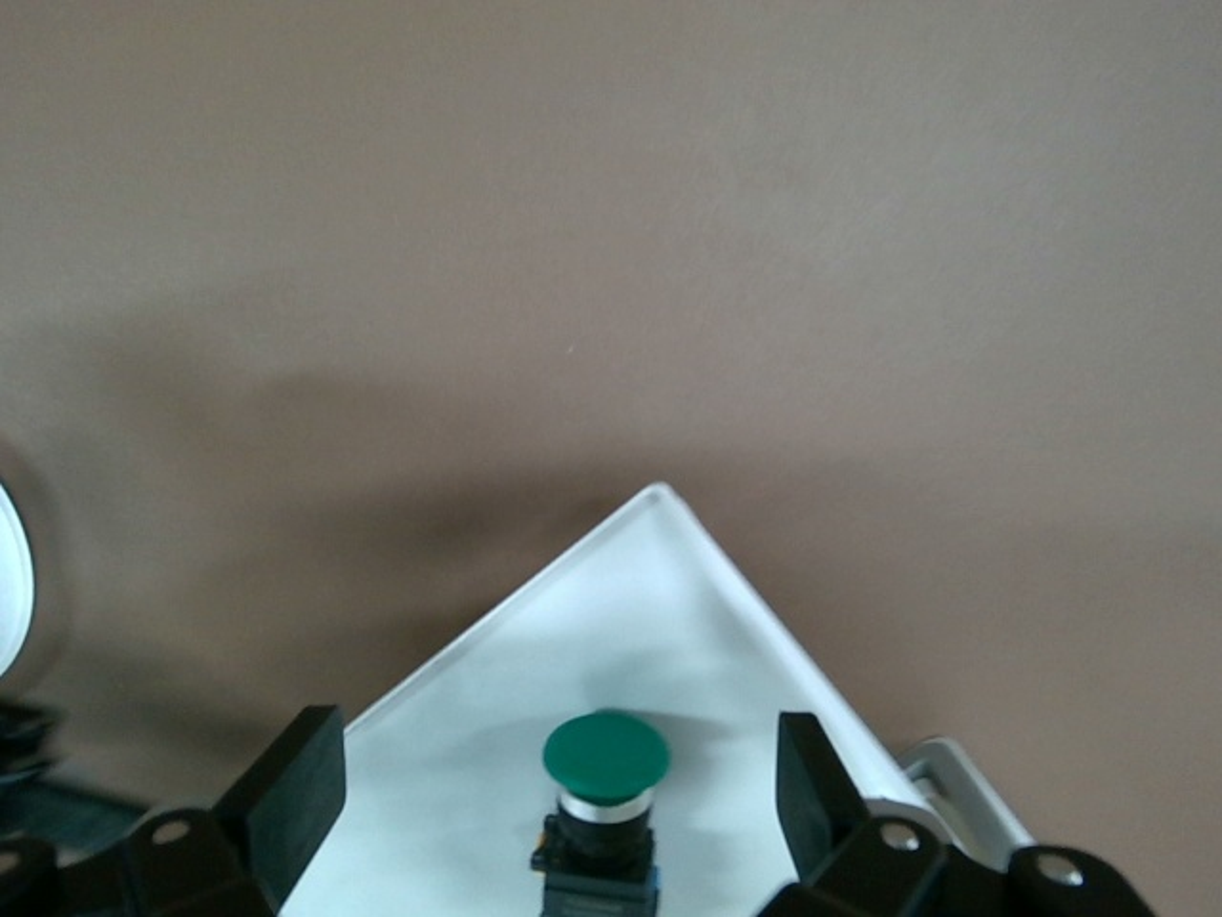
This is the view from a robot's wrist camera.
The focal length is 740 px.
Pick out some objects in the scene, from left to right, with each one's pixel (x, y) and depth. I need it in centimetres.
- white round object: [16, 556]; 34.7 cm
- white plastic tray: [449, 791]; 25.3 cm
- green push button: [602, 757]; 22.3 cm

